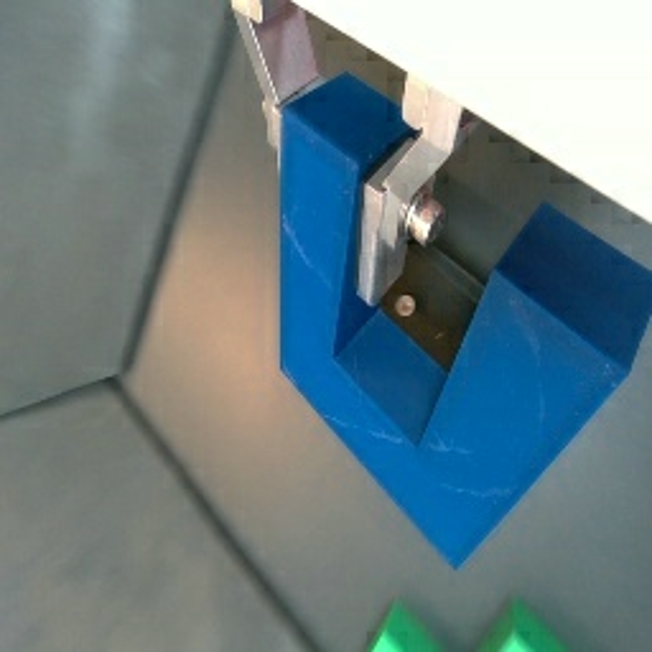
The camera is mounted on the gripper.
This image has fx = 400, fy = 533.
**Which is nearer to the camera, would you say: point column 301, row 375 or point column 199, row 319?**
Point column 301, row 375.

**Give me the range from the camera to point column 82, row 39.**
10.6 inches.

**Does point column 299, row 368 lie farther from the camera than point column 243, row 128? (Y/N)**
N.

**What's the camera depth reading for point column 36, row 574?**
11.9 inches.

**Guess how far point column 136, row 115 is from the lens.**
11.5 inches.

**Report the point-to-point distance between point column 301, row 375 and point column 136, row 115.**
8.7 inches.

